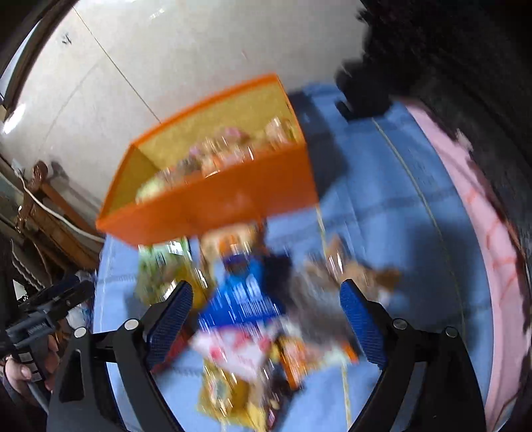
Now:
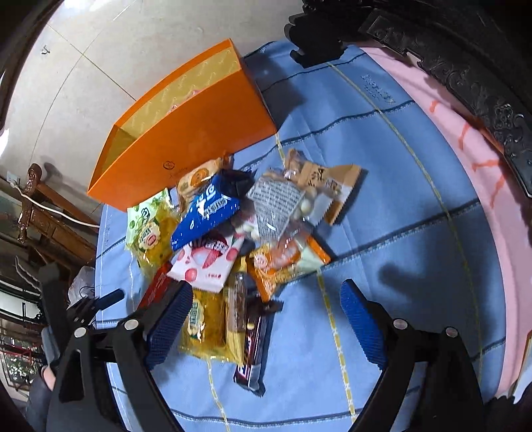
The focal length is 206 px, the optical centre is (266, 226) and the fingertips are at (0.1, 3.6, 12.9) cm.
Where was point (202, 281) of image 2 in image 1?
[232, 364]
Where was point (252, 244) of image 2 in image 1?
[282, 329]
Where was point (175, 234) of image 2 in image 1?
[204, 313]
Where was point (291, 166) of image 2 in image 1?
[334, 260]
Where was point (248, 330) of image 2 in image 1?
[273, 408]
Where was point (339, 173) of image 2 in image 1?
[380, 274]
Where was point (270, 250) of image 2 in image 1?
[303, 344]
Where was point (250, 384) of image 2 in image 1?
out of view
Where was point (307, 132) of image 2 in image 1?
[350, 212]
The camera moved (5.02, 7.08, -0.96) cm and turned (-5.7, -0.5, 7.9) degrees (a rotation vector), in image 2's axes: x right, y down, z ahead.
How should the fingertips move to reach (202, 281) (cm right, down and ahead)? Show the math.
In image 1: (232, 364)
Lens distortion: too large to triangulate
Depth by eye ≈ 19.9 cm
Right of the camera ≈ -6.6 cm
Down from the camera ≈ 5.6 cm
From the fingertips = (right, down, depth) - fingertips = (-6.6, 5.6, 19.9) - (0.1, 3.6, 12.9) = (-6.7, 2.0, 7.0) cm
Between the fingers? no
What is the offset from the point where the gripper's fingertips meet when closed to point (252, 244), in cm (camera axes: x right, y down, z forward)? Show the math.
In image 1: (282, 329)
Lens distortion: too large to triangulate
Depth by eye ≈ 21.4 cm
Right of the camera = (x - centre x) · depth / focal length = (252 - 266) · 21.4 / 206 = -1.5 cm
Down from the camera = (y - centre y) · depth / focal length = (244 - 226) · 21.4 / 206 = 1.9 cm
From the fingertips = (right, down, depth) - fingertips = (-1.5, 1.9, 21.4) - (0.1, 3.6, 12.9) = (-1.6, -1.7, 8.5) cm
Between the fingers? no
